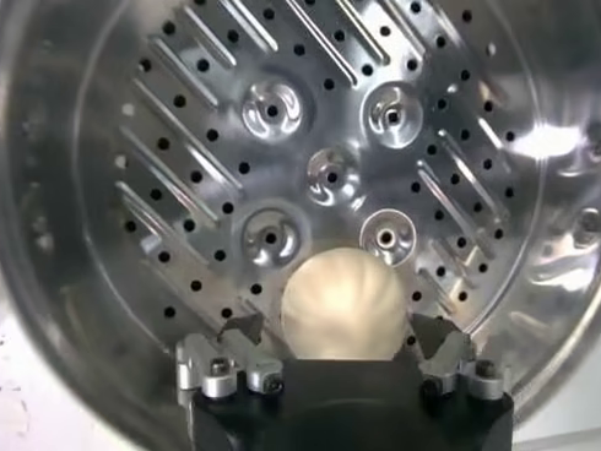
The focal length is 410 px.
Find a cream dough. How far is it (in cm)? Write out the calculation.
Location: (344, 300)
Endpoints: (282, 304), (404, 304)
Size in the image = 404 - 282 = 122 px
Physical size ≈ 7.4 cm
Distance = focal length * physical size / size in the image = 410 * 7.4 / 122 = 24.9 cm
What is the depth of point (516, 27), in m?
0.245
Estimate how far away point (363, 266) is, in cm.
24.7
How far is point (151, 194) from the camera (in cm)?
22.8
